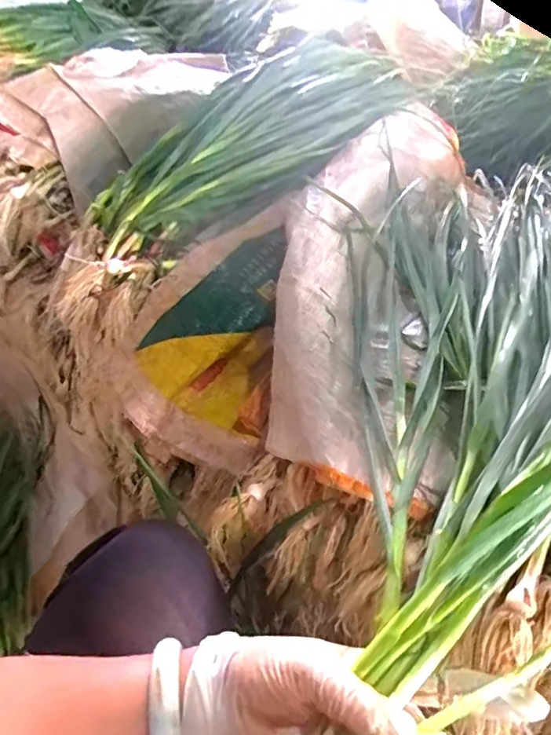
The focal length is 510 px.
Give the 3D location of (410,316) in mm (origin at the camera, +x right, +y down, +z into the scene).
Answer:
(141, -53, 540)

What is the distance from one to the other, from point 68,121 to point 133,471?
644 millimetres

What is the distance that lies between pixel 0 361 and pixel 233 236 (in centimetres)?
73.5

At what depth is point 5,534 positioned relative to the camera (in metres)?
0.827

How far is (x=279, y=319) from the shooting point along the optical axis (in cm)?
53.6

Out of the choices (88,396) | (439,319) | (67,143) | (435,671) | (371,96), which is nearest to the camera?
(435,671)

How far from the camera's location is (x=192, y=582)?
0.406 meters

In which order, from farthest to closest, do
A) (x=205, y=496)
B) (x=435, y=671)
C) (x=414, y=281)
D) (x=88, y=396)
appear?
(x=88, y=396) > (x=205, y=496) > (x=414, y=281) > (x=435, y=671)

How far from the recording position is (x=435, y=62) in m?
1.201

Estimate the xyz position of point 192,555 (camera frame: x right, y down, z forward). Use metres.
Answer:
(-0.069, 0.157, 0.430)

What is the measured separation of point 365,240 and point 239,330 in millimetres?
184

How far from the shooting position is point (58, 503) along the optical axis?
0.893m

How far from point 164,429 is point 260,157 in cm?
39.4

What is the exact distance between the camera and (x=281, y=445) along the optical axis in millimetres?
496

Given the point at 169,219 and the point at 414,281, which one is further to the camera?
the point at 169,219

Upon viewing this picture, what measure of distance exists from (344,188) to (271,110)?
0.637 ft

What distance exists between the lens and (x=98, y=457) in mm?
863

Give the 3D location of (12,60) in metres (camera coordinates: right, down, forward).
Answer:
(-0.599, -0.697, 1.171)

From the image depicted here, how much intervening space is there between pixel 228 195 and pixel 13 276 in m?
0.453

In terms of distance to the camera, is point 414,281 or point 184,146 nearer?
point 414,281

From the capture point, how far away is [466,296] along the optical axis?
510 mm

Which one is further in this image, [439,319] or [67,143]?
[67,143]

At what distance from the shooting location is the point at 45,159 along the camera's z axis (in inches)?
34.90
